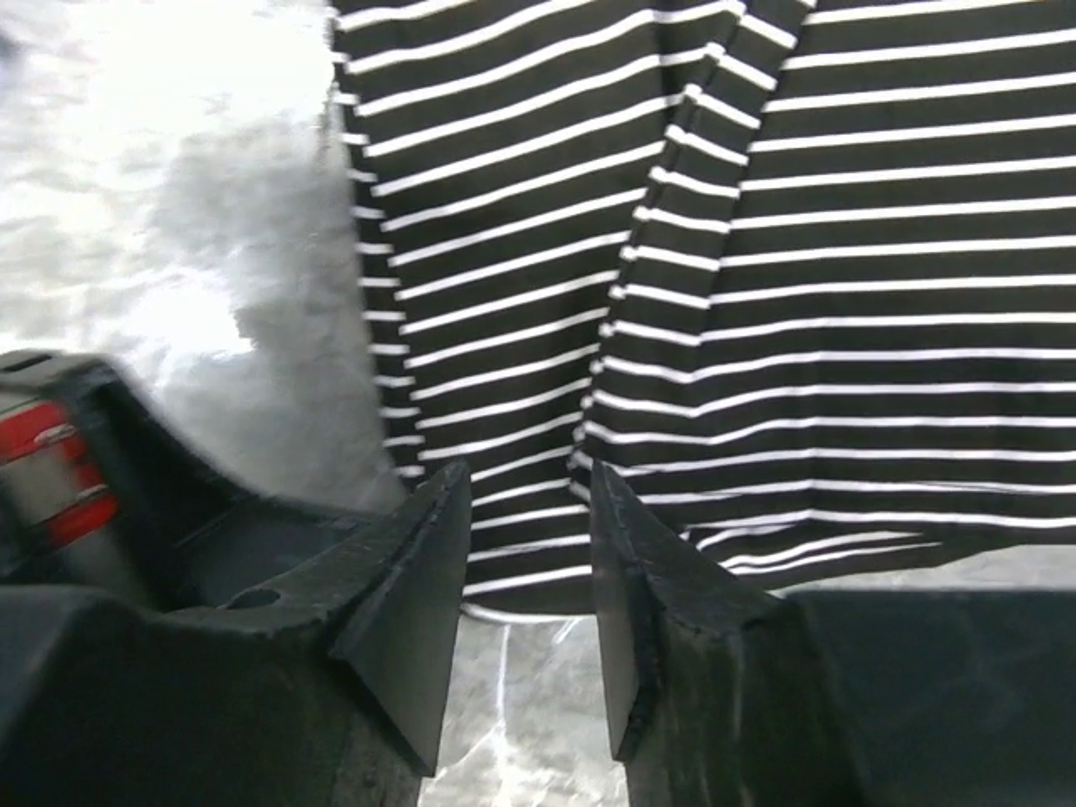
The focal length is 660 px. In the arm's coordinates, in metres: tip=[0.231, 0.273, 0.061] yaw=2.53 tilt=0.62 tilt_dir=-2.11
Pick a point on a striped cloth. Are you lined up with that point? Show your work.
Striped cloth: pixel (737, 253)
Spot straight below the gripper: (543, 421)
Offset right in the image ≈ 0.054 m
Offset up in the image ≈ 0.049 m
Image right, in the arm's axes = (cos(yaw), sin(yaw)) = (cos(2.53), sin(2.53)) = (-0.819, 0.574)
Image up, in the arm's axes = (-sin(yaw), cos(yaw)) = (-0.574, -0.819)
Move = offset right × image right + offset up × image up = 0.054 × (-0.819, 0.574) + 0.049 × (-0.574, -0.819) = (-0.072, -0.009) m
Target = tip + move = (0.231, 0.273) + (-0.072, -0.009) = (0.159, 0.264) m
Distance to move = √((-0.072)² + (-0.009)²) = 0.073 m
Lined up (within 0.02 m)? 0.073 ≥ 0.02, so no
